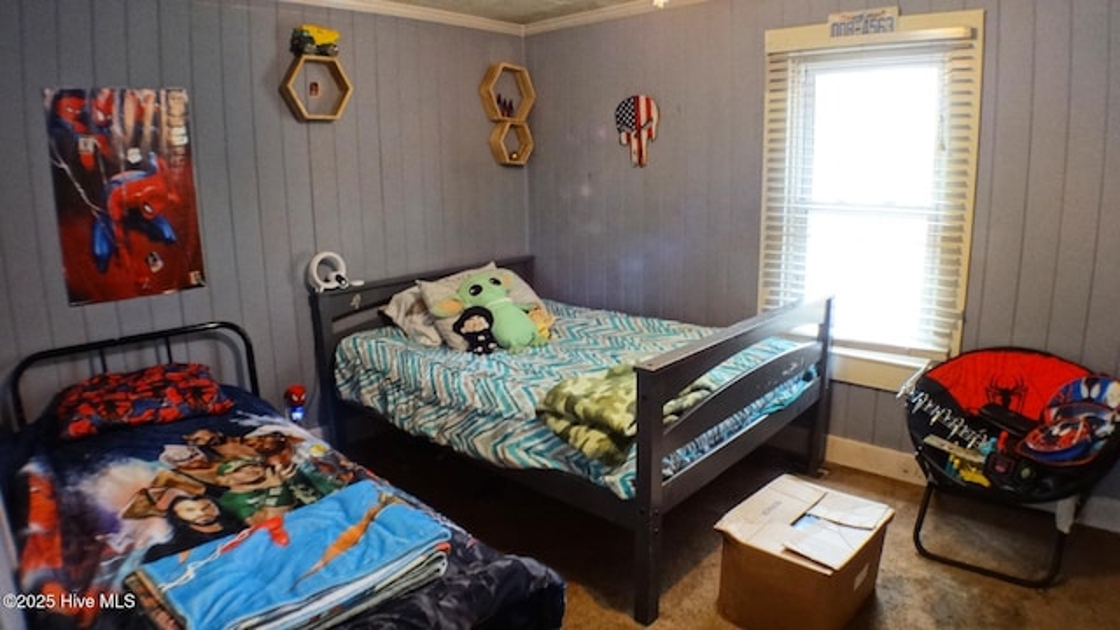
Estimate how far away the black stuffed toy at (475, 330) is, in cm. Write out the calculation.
Edges: (475, 306), (475, 354)
Physical size ≈ 21.3 cm
Apparent size = 354 − 306 = 48 px
Focal length ≈ 730 px
Distance = focal length × physical size ÷ apparent size = 730 × 21.3 ÷ 48 = 323.9 cm
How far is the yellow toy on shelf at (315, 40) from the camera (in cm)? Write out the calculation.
Edges: (290, 39), (339, 40)
Physical size ≈ 21.2 cm
Apparent size = √((339 − 290)² + (40 − 39)²) = 49 px
Distance = focal length × physical size ÷ apparent size = 730 × 21.2 ÷ 49 = 315.8 cm
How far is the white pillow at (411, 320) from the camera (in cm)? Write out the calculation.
Edges: (408, 287), (434, 347)
Physical size ≈ 30.8 cm
Apparent size = √((434 − 408)² + (347 − 287)²) = 65 px
Distance = focal length × physical size ÷ apparent size = 730 × 30.8 ÷ 65 = 345.9 cm
